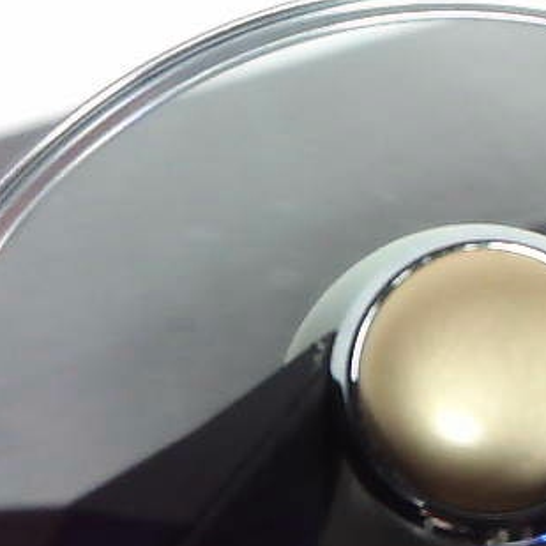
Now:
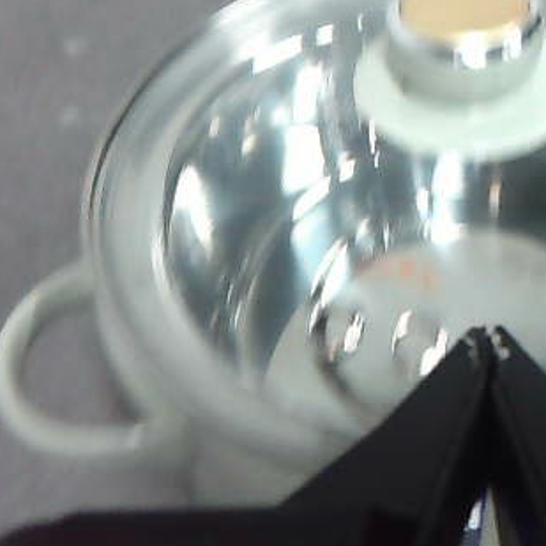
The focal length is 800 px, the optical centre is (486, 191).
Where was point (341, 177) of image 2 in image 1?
hidden
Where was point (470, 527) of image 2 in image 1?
on the gripper
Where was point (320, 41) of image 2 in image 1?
hidden
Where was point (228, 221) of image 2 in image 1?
hidden
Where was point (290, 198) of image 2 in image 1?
hidden
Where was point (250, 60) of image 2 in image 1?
hidden
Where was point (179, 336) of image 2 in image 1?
out of view
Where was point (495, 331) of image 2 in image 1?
on the gripper
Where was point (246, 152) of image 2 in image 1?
hidden
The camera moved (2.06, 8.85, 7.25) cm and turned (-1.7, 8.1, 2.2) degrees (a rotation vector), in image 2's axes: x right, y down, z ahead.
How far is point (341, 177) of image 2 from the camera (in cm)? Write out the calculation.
Match in image 1: hidden, so can't triangulate
Depth by eye ≈ 34.9 cm
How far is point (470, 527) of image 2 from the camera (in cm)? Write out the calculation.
Match in image 1: it moves with the camera, so can't triangulate
Depth by eye ≈ 11.1 cm
